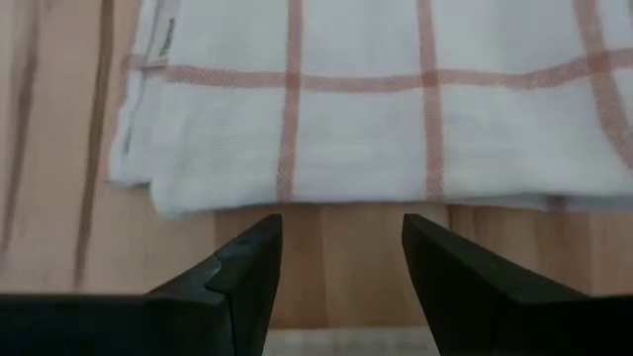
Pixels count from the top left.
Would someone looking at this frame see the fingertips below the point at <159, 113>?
Yes.
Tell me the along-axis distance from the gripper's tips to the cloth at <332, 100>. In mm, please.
Approximately 35mm.
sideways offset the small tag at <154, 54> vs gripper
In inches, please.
It comes to 3.1in to the left.
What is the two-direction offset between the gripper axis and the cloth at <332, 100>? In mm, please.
The gripper should go 4mm to the left and 39mm up.
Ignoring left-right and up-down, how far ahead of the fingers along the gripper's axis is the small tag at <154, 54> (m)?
Looks like 0.050m.
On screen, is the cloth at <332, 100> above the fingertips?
Yes.
